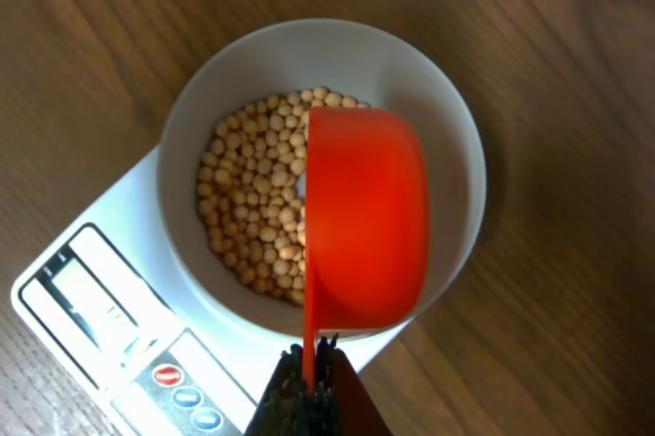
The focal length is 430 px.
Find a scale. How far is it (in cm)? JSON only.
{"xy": [168, 360], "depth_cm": 20.9}
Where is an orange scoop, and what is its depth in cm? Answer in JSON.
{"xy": [366, 217], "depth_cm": 9.6}
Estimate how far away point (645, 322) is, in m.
0.235
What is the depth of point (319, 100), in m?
0.193
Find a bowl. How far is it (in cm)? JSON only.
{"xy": [299, 54], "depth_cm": 17.2}
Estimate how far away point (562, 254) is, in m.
0.237
